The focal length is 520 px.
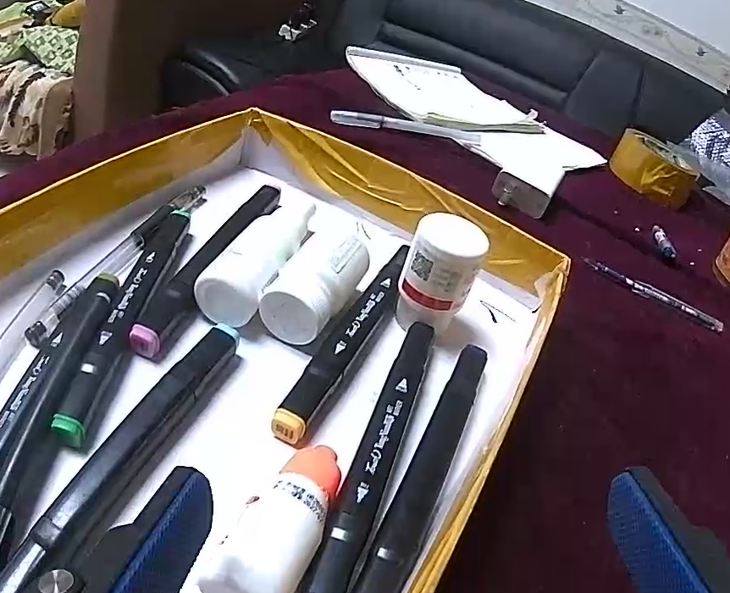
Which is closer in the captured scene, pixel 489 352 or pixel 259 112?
pixel 489 352

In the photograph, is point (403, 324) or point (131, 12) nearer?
point (403, 324)

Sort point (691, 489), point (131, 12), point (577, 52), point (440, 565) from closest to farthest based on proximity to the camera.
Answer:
point (440, 565)
point (691, 489)
point (131, 12)
point (577, 52)

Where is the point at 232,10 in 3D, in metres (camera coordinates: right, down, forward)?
(-0.394, -0.827, 1.312)

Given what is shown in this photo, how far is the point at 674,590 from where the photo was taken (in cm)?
6.7

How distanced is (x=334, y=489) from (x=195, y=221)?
0.179m

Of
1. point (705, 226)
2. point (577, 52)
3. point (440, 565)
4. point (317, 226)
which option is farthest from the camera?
point (577, 52)

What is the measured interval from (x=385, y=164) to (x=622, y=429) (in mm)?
201

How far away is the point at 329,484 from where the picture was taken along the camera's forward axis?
6.44 inches

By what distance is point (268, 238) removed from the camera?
0.243 metres

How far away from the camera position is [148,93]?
1.264 meters

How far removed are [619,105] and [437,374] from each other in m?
1.345

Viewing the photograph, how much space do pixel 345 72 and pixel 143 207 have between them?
14.00 inches

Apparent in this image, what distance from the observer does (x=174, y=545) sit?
8.8 cm

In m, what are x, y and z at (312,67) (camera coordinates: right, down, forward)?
(-0.161, -0.664, 1.405)

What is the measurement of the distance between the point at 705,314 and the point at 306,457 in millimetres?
336

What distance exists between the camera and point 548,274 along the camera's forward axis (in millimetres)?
279

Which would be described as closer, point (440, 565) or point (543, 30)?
point (440, 565)

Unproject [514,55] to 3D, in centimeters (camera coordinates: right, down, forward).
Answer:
(41.6, -70.2, 134.4)

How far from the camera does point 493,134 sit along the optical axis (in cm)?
51.4

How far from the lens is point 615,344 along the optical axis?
0.293 m

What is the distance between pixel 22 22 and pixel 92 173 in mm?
2030

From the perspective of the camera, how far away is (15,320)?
0.198 m
